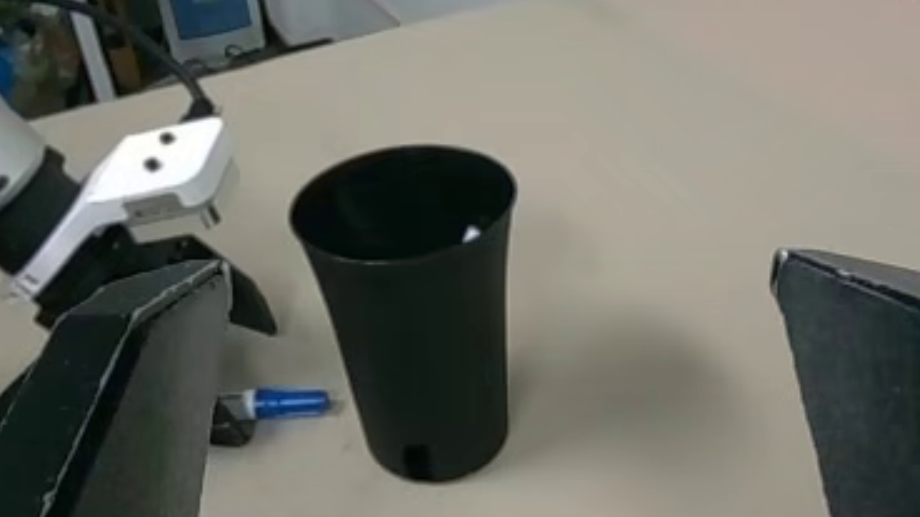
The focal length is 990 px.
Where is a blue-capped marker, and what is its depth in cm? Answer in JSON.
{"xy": [258, 403], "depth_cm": 41.3}
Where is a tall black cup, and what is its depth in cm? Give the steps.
Pixel: (403, 228)
Edge pixels: (402, 148), (402, 475)
Size in pixels = 475 - 148 = 327 px
Actual size ≈ 12.3 cm
Distance from the camera = focal length · actual size / size in pixels = 990 · 12.3 / 327 = 37.2 cm
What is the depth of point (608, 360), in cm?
41.2
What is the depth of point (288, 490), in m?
0.380
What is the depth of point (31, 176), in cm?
39.8
